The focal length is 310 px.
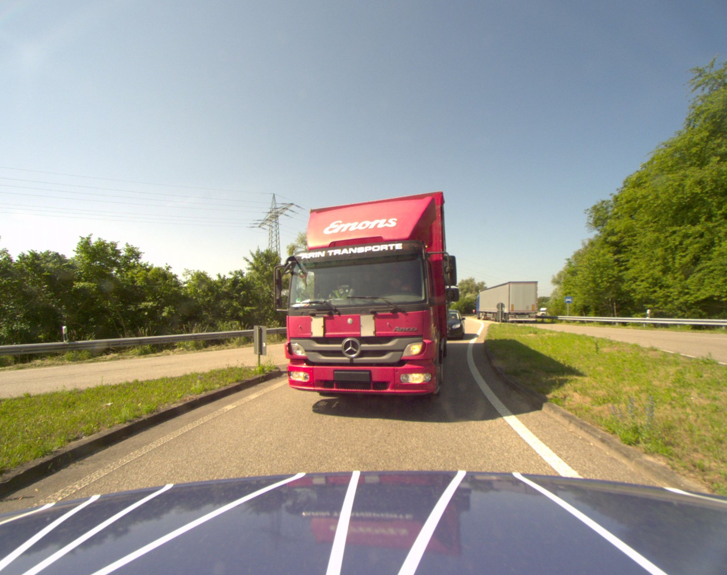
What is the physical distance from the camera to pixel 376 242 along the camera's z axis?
4.70 metres

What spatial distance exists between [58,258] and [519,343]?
2259 centimetres

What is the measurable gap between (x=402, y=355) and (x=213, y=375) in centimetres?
551

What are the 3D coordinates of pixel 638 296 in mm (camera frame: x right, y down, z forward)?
(25606, 911, 29693)

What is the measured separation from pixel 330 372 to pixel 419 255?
2249 millimetres

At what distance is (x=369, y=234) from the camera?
483 centimetres

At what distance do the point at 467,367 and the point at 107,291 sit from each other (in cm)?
1863

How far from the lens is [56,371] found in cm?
986

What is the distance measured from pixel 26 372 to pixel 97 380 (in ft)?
12.9

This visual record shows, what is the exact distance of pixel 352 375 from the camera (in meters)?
4.15

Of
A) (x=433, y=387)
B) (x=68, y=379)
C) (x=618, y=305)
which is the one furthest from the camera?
(x=618, y=305)

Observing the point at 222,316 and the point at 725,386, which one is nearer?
the point at 725,386

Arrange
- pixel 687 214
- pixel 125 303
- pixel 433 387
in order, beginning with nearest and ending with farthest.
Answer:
pixel 433 387, pixel 125 303, pixel 687 214

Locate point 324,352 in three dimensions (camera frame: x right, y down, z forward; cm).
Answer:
(-55, 91, 429)

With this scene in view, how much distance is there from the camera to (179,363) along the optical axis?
10.8 metres

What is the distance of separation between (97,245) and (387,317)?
18.1 metres

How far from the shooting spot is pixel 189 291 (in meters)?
19.8

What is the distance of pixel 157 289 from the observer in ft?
57.3

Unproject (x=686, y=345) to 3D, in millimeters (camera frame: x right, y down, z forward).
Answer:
(12249, 2212, 11956)

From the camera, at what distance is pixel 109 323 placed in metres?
20.5

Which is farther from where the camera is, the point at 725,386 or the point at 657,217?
the point at 657,217

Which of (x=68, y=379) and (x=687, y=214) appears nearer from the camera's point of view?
(x=68, y=379)

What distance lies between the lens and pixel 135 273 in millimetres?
18991
